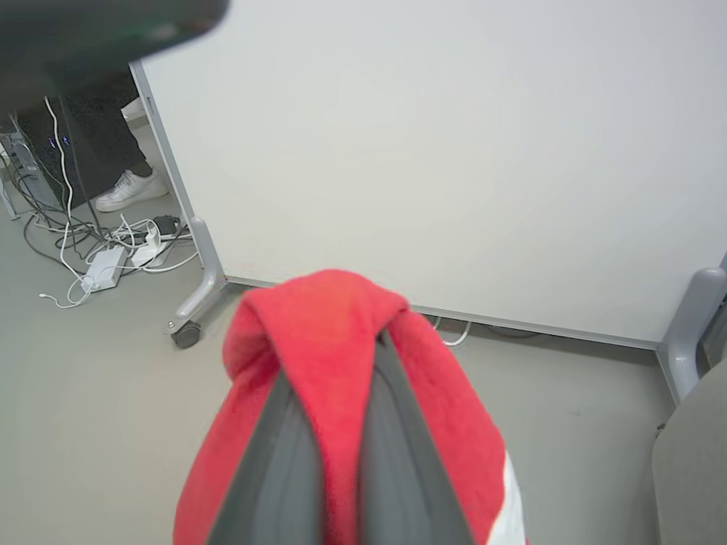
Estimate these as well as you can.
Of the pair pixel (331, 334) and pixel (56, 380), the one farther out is pixel (56, 380).
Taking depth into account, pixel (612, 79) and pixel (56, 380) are 1178 millimetres apart.
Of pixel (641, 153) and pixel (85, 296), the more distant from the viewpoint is pixel (85, 296).
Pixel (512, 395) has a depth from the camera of 698 millimetres.
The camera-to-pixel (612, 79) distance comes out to 473 millimetres.
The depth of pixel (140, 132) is 1754 millimetres.
